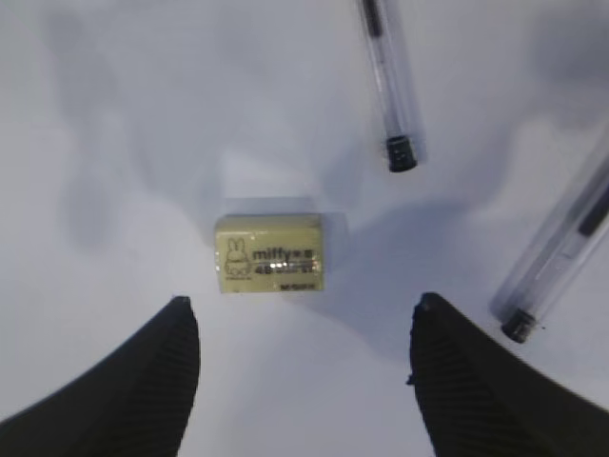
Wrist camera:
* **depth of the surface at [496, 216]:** 5.7 inches
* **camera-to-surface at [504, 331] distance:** 6.0 inches
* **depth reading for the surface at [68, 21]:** 5.3 inches
